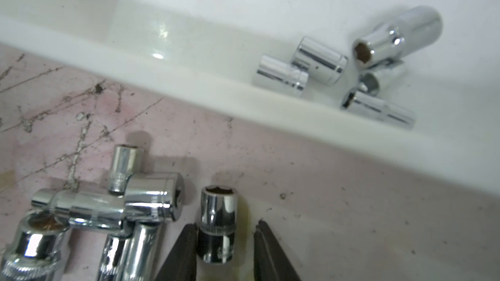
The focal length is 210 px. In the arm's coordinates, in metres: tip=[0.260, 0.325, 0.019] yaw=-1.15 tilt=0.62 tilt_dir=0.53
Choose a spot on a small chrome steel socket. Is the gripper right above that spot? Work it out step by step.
Small chrome steel socket: pixel (217, 211)
Where the gripper would land: (223, 235)
Gap right in the picture: about -0.001 m
Gap up in the picture: about 0.012 m
Picture right, in the arm's axes = (cos(yaw), sin(yaw)) = (cos(-1.15), sin(-1.15)) = (0.408, -0.913)
Picture up, in the arm's axes = (-sin(yaw), cos(yaw)) = (0.913, 0.408)
Move = gap right * picture right + gap up * picture up = -0.001 * (0.408, -0.913) + 0.012 * (0.913, 0.408) = (0.011, 0.006) m
Target = tip + move = (0.260, 0.325) + (0.011, 0.006) = (0.271, 0.331) m
Distance to move = sqrt(0.011^2 + 0.006^2) = 0.013 m
Lined up (within 0.02 m)? 0.013 < 0.02, so yes
